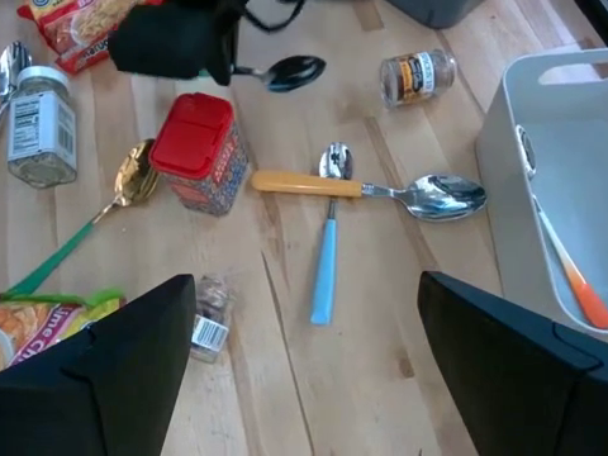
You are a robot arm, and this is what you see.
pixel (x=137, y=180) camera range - 35.4 cm
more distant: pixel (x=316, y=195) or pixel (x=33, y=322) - pixel (x=316, y=195)
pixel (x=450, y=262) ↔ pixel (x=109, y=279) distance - 28.2 cm
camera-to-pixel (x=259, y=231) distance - 35.1 cm
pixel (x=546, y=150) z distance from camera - 36.4 cm
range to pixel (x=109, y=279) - 34.1 cm
